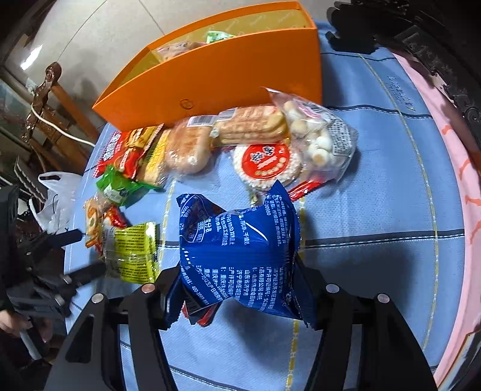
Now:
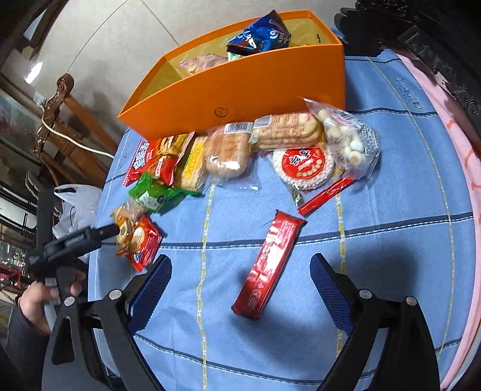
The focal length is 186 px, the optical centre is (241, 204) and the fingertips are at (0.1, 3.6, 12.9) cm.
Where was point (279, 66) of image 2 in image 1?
[249, 53]
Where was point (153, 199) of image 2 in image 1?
[116, 192]
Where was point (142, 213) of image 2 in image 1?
[110, 204]
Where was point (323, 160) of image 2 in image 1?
[287, 158]
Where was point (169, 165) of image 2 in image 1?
[133, 158]
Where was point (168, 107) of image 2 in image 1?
[136, 98]
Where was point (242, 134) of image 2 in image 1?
[204, 127]
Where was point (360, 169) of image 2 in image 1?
[327, 171]
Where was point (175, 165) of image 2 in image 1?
[139, 158]
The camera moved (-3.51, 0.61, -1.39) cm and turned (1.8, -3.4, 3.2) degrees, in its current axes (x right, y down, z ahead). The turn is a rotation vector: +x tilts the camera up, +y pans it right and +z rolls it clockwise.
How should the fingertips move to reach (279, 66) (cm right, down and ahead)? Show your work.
Match in image 1: (249, 53)
Lens distortion: too large to triangulate
Depth ~ 14.2 cm
Right of the camera ~ 3.7 cm
Down from the camera ~ -13.5 cm
From the fingertips = (right, down, depth) - fingertips = (3.7, -13.5, 14.2) - (0.1, 3.6, 12.9) = (3.6, -17.1, 1.3) cm
Would closing now pinch that exact spot? no
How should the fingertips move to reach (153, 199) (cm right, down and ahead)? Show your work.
Match in image 1: (116, 192)
Lens distortion: too large to triangulate
Depth ~ 22.4 cm
Right of the camera ~ -11.5 cm
Down from the camera ~ -0.6 cm
From the fingertips = (right, down, depth) - fingertips = (-11.5, -0.6, 22.4) - (0.1, 3.6, 12.9) = (-11.6, -4.2, 9.5) cm
Would closing now pinch that exact spot? no
